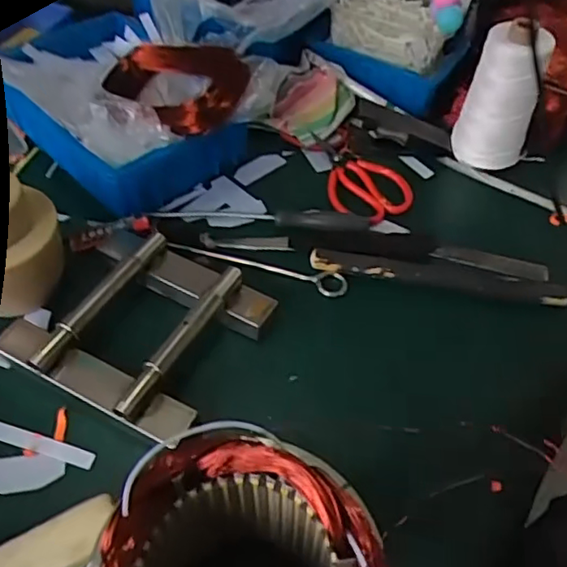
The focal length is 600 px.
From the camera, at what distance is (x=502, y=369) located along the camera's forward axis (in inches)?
23.04

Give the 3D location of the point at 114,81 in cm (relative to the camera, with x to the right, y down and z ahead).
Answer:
(-17.9, -21.4, 64.2)

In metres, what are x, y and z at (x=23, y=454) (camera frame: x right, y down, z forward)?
(-0.214, 0.140, 0.495)

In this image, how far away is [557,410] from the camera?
571 mm

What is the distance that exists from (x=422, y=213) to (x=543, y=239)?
0.463 ft

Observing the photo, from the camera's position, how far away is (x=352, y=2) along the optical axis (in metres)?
0.745

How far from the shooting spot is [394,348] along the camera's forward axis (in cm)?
59.6

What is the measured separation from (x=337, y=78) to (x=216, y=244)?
0.927 ft

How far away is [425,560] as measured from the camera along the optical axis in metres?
0.456

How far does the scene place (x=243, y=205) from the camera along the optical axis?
2.251ft

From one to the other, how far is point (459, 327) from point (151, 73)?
44.0 centimetres

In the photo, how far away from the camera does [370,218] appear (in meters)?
0.684

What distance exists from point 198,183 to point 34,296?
0.228 m

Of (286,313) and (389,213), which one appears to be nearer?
(286,313)

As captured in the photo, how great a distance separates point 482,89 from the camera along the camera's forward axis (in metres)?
0.662

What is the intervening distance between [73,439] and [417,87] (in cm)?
58.0

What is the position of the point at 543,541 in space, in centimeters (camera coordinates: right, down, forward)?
(17.6, 17.4, 40.8)

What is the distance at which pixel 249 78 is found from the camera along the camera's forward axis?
0.659 meters

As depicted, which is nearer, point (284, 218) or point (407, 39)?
point (284, 218)

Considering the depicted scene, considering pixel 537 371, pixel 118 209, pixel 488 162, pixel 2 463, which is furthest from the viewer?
pixel 488 162

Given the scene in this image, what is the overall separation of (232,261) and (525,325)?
30.5 centimetres

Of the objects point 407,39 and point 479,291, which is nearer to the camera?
point 479,291

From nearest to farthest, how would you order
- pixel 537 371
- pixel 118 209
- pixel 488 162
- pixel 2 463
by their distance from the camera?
pixel 2 463 < pixel 537 371 < pixel 118 209 < pixel 488 162
